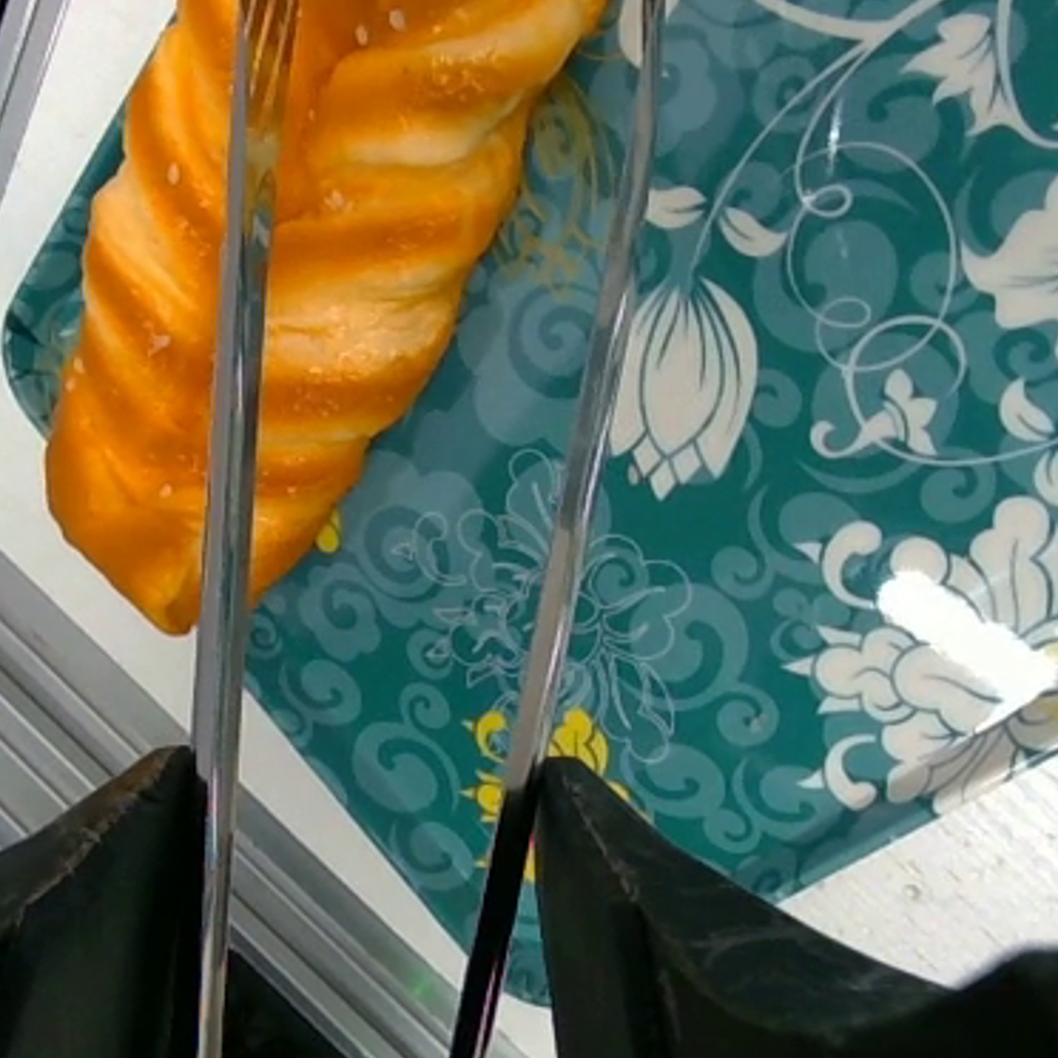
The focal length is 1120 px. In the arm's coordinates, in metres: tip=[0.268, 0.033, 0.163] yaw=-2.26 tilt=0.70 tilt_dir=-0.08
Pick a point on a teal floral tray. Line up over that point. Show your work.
Teal floral tray: pixel (974, 436)
Where the gripper would land: (649, 544)
Gap right in the image ≈ 0.068 m
Gap up in the image ≈ 0.032 m
Image right, in the arm's axes = (cos(yaw), sin(yaw)) = (cos(-2.26), sin(-2.26)) = (-0.636, -0.772)
Image up, in the arm's axes = (-sin(yaw), cos(yaw)) = (0.772, -0.636)
Move = gap right × image right + gap up × image up = 0.068 × (-0.636, -0.772) + 0.032 × (0.772, -0.636) = (-0.019, -0.073) m
Target = tip + move = (0.268, 0.033) + (-0.019, -0.073) = (0.249, -0.040) m
Length of the move = √((-0.019)² + (-0.073)²) = 0.075 m
Lined up already (within 0.02 m)? 0.075 ≥ 0.02, so no
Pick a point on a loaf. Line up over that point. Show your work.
Loaf: pixel (422, 58)
Where the gripper would land: (649, 544)
Gap right in the image ≈ -0.048 m
Gap up in the image ≈ 0.107 m
Image right, in the arm's axes = (cos(yaw), sin(yaw)) = (cos(-2.26), sin(-2.26)) = (-0.636, -0.772)
Image up, in the arm's axes = (-sin(yaw), cos(yaw)) = (0.772, -0.636)
Move = gap right × image right + gap up × image up = -0.048 × (-0.636, -0.772) + 0.107 × (0.772, -0.636) = (0.113, -0.031) m
Target = tip + move = (0.268, 0.033) + (0.113, -0.031) = (0.381, 0.002) m
Length of the move = √(0.113² + (-0.031)²) = 0.117 m
Lined up already (within 0.02 m)? 0.117 ≥ 0.02, so no
